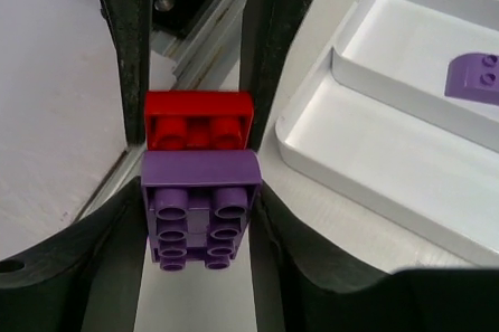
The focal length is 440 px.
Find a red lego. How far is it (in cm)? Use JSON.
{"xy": [185, 120], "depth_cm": 13.0}
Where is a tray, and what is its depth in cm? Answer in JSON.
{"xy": [468, 173], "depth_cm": 31.6}
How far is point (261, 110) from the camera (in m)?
0.141
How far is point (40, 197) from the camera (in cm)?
37.9
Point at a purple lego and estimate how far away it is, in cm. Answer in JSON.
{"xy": [490, 78], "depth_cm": 31.9}
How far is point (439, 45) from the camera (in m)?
0.360
